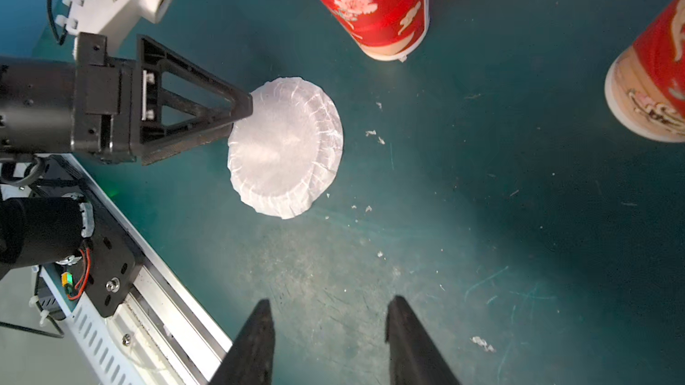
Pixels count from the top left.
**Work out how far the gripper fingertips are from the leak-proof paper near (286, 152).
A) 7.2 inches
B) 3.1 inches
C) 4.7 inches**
A

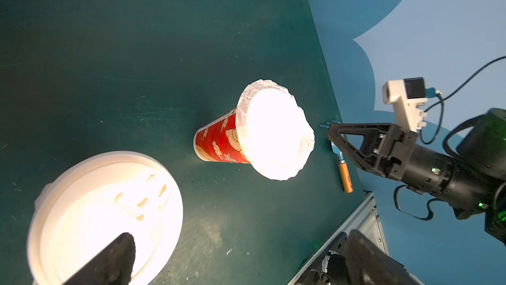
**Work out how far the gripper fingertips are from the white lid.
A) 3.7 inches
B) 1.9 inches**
A

